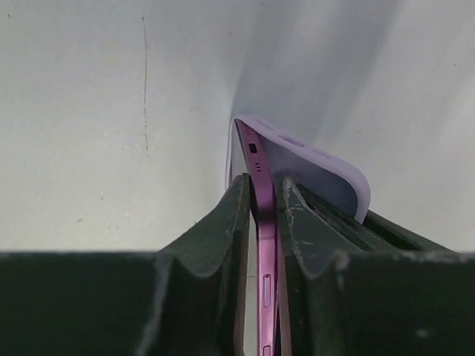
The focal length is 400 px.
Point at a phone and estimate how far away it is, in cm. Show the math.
Location: (248, 158)
Edges: (241, 121), (275, 340)
Span in the image = √((275 − 241)² + (340 − 121)²) = 222 px
True span ≈ 9.1 cm
Distance = focal length × true span ÷ span in the image = 400 × 9.1 ÷ 222 = 16.4 cm
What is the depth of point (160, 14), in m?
0.16
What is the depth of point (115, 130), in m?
0.18
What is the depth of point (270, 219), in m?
0.14
